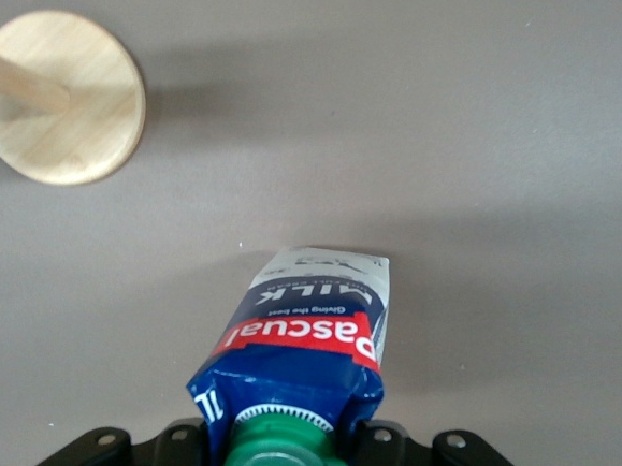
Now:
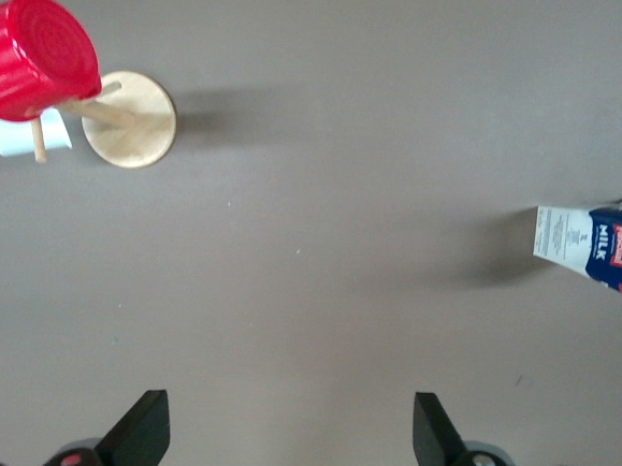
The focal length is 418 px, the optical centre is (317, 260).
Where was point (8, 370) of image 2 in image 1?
out of view
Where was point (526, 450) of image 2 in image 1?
out of view
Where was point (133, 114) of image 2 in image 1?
[67, 88]
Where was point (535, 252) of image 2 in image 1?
out of view
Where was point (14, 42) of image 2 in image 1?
out of view
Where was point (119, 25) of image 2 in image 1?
out of view
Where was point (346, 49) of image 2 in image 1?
out of view
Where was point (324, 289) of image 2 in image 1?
[408, 387]
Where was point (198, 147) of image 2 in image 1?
[184, 146]
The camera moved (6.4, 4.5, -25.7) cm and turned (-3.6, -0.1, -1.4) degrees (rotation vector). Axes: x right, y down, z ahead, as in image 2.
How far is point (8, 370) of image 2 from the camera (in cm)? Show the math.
Match in image 1: out of view, so can't triangulate
Depth by eye ≈ 64.1 cm
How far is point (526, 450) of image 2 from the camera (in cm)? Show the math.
Match in image 1: out of view, so can't triangulate
Depth by eye ≈ 66.8 cm
